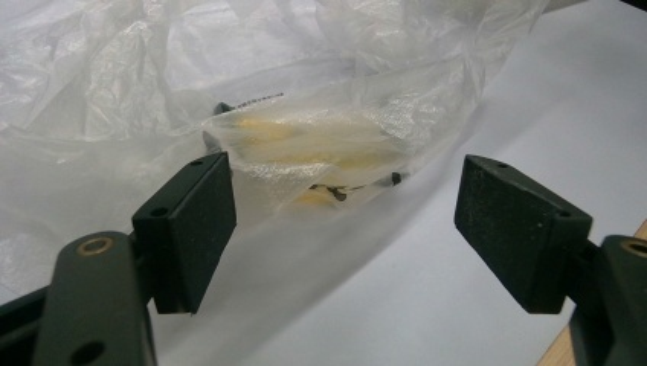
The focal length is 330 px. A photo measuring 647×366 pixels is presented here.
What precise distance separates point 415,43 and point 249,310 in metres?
0.265

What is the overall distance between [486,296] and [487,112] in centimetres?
15.5

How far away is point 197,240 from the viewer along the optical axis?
0.265 ft

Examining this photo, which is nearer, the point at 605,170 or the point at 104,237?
the point at 104,237

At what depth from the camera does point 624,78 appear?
32.1 cm

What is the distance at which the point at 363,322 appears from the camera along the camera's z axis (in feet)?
0.498

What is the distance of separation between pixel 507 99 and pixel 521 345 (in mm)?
199

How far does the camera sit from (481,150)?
0.232 m

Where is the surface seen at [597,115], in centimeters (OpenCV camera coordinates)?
(23.2, -5.8, 27.8)

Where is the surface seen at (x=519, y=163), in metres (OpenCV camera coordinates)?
(0.136, -0.013, 0.228)

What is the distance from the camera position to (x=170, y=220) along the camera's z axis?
6.9 cm

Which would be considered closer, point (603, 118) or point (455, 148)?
point (455, 148)

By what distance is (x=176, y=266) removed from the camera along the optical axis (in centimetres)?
7.3

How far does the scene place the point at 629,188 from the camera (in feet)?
0.750

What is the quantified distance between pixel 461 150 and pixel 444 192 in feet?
0.144

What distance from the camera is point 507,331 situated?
15.7cm

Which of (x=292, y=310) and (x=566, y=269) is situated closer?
(x=566, y=269)

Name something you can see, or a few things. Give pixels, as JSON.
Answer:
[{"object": "small clear packet", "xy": [321, 157]}]
